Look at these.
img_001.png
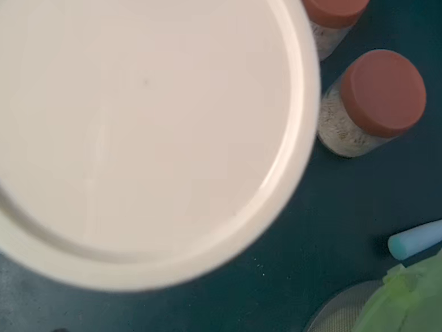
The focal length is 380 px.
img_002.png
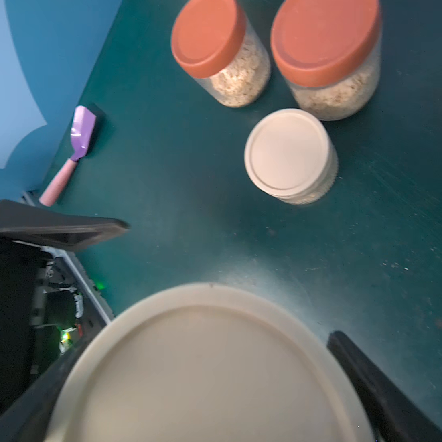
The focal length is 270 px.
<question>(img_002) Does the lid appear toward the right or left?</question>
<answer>right</answer>
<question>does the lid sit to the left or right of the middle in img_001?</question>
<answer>left</answer>
